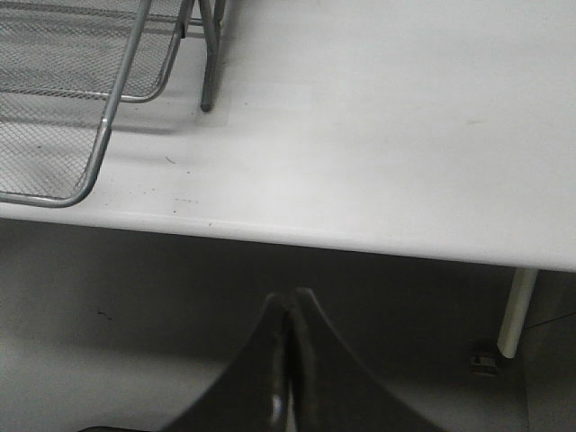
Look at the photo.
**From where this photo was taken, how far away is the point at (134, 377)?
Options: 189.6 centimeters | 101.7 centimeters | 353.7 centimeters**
101.7 centimeters

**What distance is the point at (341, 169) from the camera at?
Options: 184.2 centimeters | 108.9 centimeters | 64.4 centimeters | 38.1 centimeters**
38.1 centimeters

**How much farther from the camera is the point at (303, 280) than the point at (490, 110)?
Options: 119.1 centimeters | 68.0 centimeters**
68.0 centimeters

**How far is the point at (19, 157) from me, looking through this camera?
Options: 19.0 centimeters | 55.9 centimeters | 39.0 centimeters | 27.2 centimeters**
39.0 centimeters

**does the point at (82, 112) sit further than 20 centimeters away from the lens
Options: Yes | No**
Yes

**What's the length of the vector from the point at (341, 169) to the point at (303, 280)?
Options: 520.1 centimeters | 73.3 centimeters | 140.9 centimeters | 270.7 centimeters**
73.3 centimeters

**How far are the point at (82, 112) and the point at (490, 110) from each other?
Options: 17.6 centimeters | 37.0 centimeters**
37.0 centimeters

